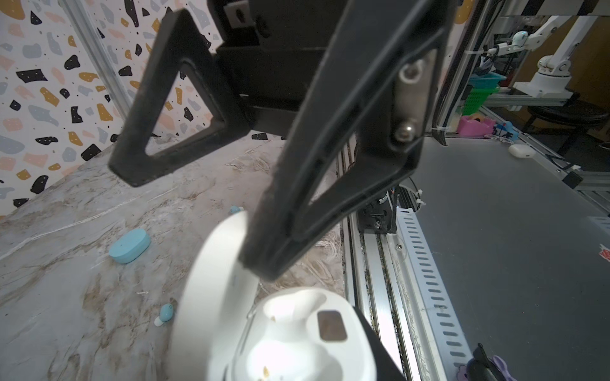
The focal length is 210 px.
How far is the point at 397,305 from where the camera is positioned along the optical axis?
0.304 meters

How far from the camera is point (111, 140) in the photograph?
679 mm

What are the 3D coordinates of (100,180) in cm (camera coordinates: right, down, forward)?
(-50.1, -4.1, 52.9)

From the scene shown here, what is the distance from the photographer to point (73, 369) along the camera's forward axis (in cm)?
25.6

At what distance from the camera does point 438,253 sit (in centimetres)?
36.9

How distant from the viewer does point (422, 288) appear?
0.322 meters

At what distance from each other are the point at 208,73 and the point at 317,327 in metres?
0.120

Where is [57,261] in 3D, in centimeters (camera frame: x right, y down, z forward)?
(-41.8, 10.2, 36.2)

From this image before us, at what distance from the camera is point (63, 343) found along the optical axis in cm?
27.5

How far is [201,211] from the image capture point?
17.69 inches

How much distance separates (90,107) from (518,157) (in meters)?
1.227

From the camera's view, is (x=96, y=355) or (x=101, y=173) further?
(x=101, y=173)

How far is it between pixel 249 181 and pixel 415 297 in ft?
1.321

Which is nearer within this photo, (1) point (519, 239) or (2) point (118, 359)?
(2) point (118, 359)

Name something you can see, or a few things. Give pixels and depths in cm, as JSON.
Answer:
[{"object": "white charging case", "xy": [297, 346], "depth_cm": 5.7}, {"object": "light blue earbuds", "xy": [164, 313], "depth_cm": 29.0}]

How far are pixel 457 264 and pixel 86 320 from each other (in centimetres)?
56.5

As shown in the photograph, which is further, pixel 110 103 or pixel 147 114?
pixel 110 103

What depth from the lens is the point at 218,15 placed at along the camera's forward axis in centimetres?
10.6
